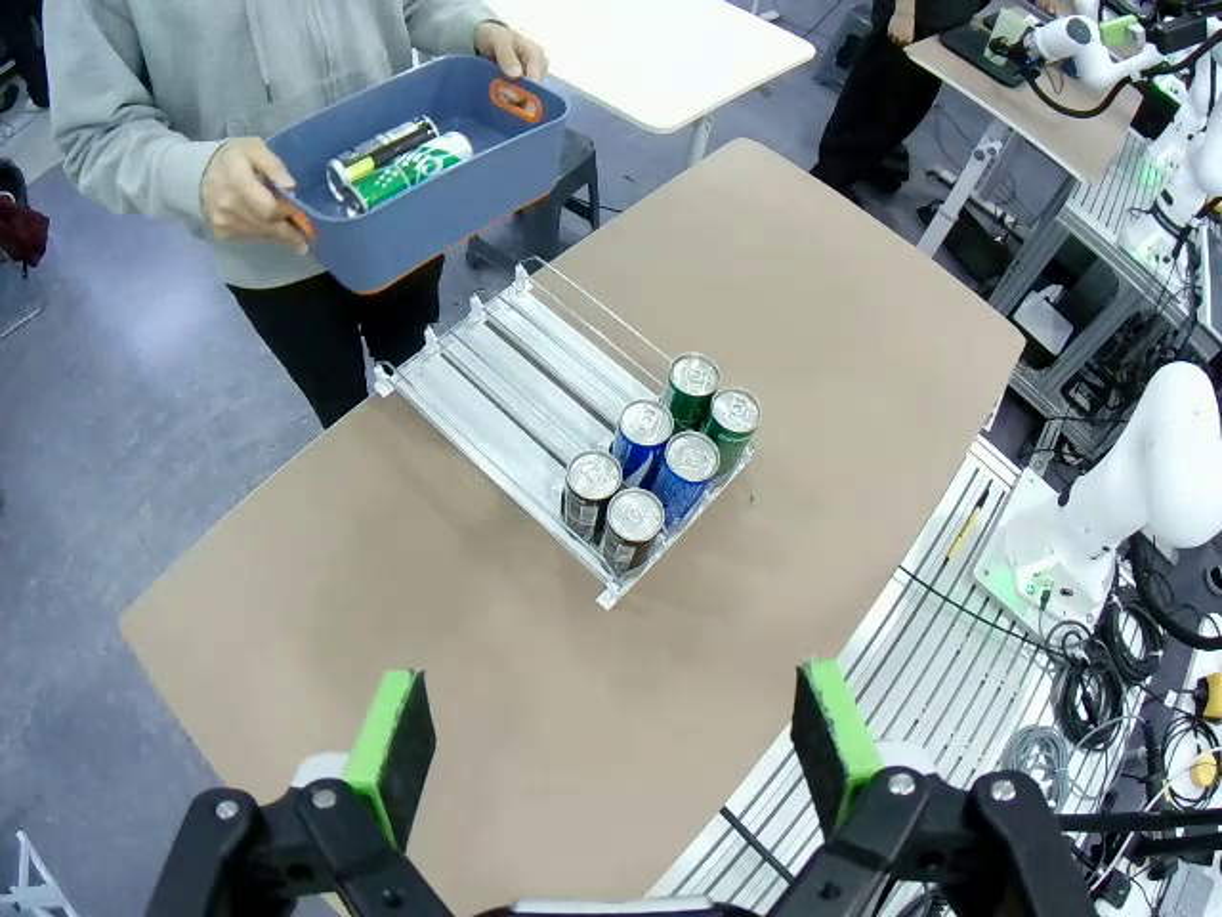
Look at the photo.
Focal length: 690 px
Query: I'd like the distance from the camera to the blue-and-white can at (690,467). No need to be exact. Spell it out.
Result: sixty-two centimetres
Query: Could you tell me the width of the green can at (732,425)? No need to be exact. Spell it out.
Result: four centimetres
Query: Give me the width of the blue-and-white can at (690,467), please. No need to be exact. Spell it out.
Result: five centimetres
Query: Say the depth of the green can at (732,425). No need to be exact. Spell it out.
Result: sixty-five centimetres
